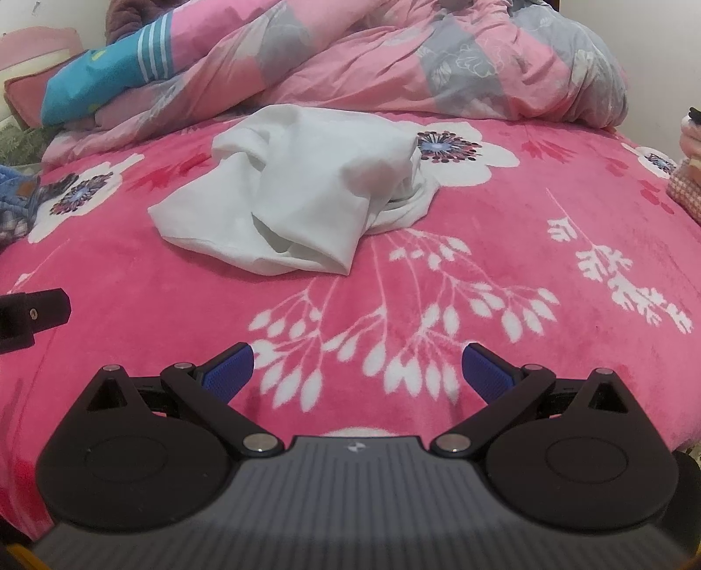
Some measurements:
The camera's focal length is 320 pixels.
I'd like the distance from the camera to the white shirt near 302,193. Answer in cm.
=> 23.4 centimeters.
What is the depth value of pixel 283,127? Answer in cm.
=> 29.2 centimeters.
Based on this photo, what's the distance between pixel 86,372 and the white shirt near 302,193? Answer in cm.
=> 21.0 centimeters.
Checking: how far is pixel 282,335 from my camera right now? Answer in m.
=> 0.194 meters.
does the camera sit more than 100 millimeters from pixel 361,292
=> Yes.
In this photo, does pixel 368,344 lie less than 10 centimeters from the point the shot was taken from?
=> No.
